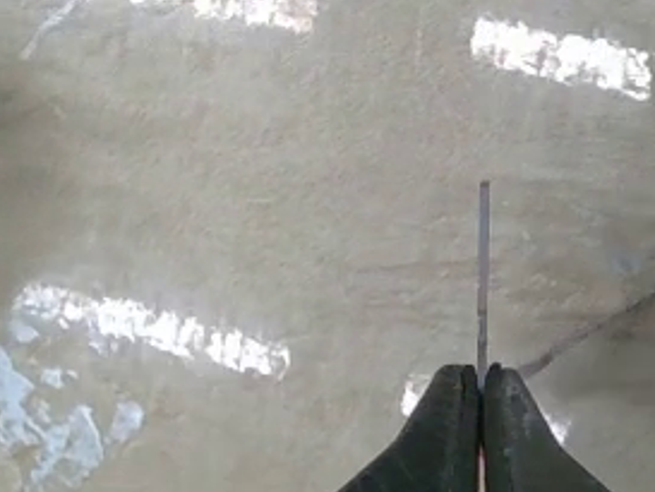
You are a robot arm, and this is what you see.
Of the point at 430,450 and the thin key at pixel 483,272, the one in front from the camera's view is the point at 430,450.
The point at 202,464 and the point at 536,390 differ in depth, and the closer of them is the point at 536,390.
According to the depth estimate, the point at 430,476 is 10 centimetres from the camera.
